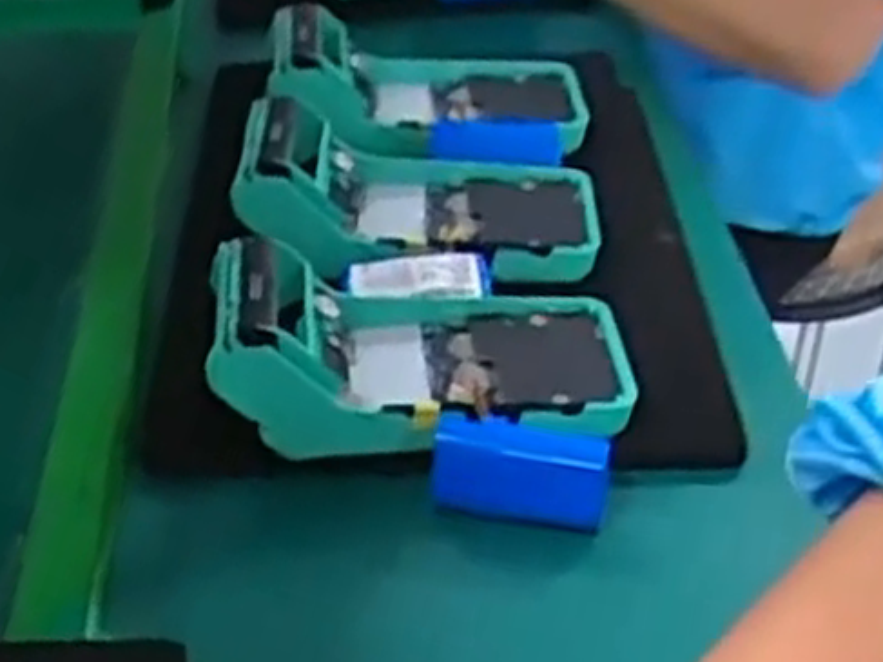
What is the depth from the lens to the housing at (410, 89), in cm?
71.4
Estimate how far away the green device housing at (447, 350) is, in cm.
55.3
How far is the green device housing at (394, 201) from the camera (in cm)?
64.1
